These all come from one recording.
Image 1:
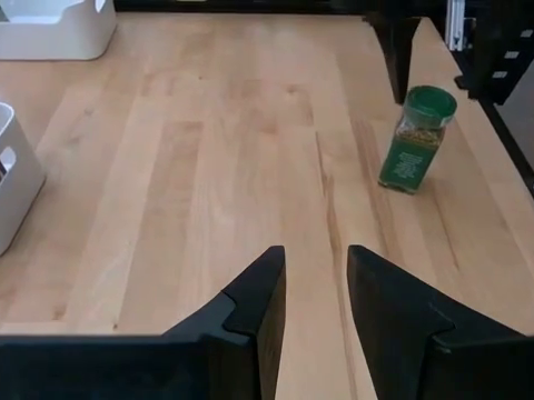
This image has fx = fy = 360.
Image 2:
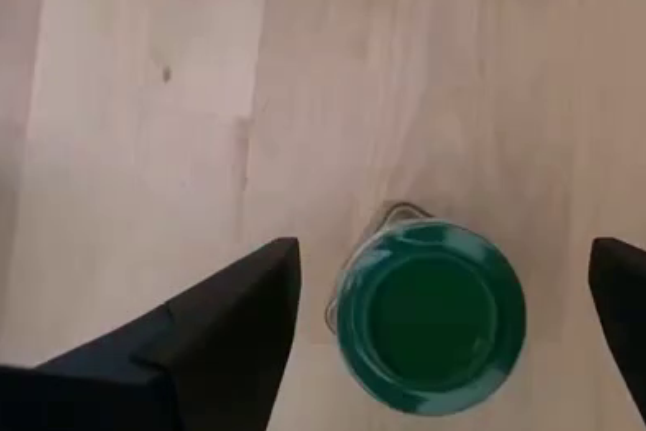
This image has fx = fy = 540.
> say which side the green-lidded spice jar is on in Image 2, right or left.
Right.
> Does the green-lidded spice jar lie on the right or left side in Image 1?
Right.
